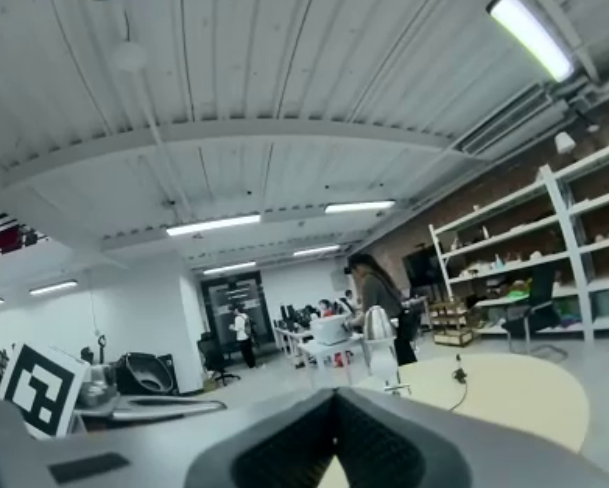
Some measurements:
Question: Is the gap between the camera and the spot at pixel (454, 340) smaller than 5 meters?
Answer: yes

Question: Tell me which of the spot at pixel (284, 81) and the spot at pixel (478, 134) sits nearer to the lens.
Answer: the spot at pixel (284, 81)

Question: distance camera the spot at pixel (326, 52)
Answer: about 1.47 meters

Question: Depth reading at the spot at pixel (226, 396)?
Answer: about 3.41 meters

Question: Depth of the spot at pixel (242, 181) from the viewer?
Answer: about 2.90 meters

